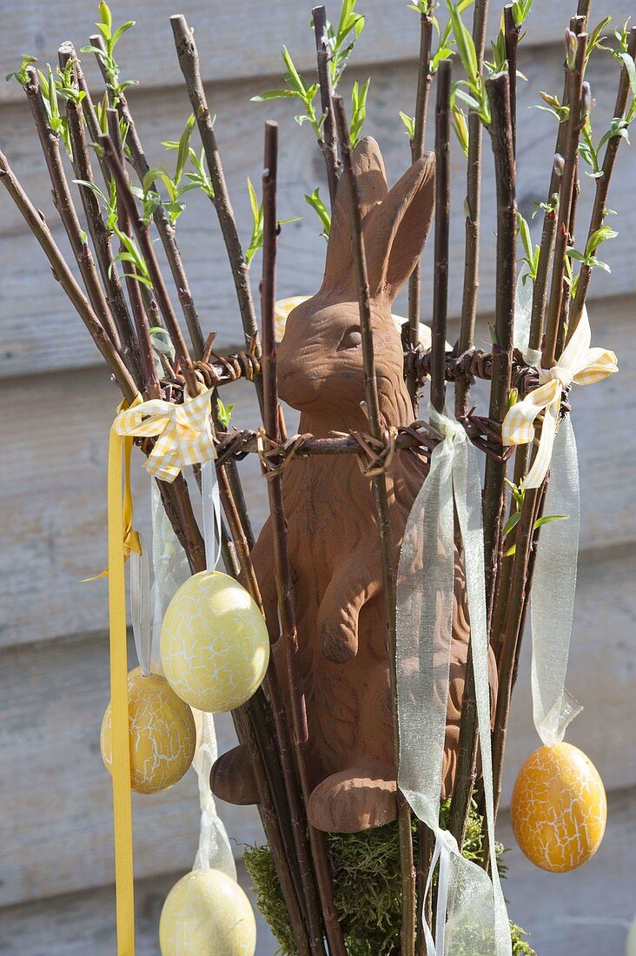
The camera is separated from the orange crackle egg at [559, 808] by 29.6 inches.
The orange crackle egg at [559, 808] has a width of 1.8 inches.
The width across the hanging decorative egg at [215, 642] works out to 1.8 inches.
